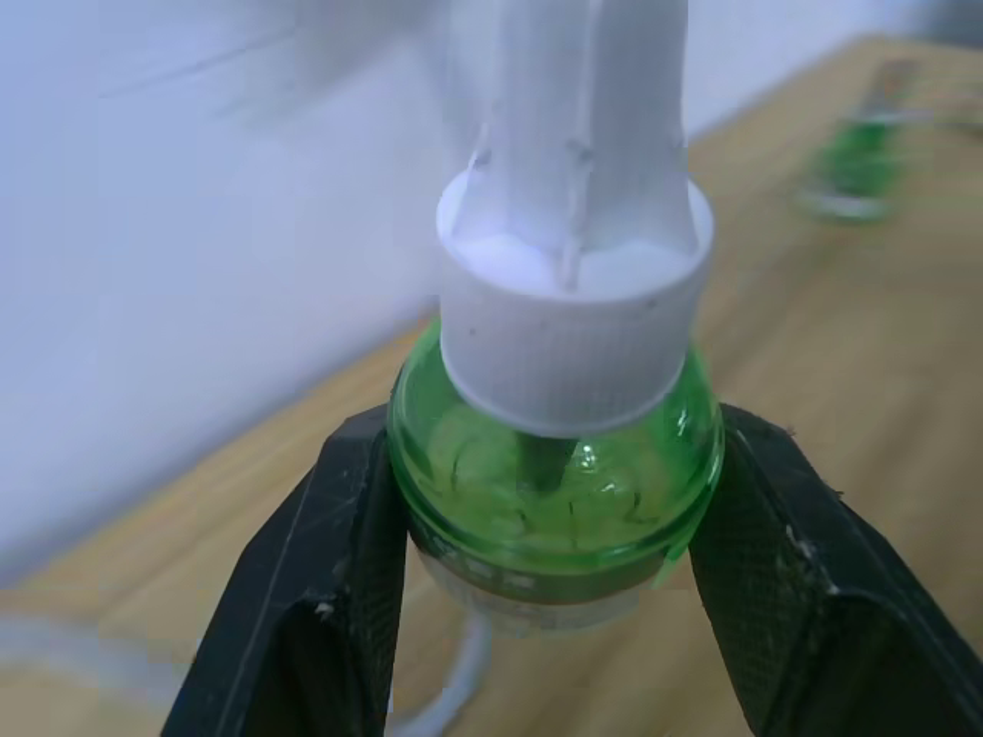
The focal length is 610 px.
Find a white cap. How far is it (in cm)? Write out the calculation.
Location: (608, 303)
Opposite edges: (438, 218), (711, 218)
Apparent size = 711 − 438 = 273 px
Real size ≈ 2.6 cm
Distance from the camera = focal length × real size / apparent size = 610 × 2.6 / 273 = 5.8 cm
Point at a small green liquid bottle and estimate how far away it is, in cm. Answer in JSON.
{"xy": [547, 495], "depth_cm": 6.5}
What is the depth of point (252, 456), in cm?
25.4
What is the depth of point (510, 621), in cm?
7.6
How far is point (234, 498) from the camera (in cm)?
24.4
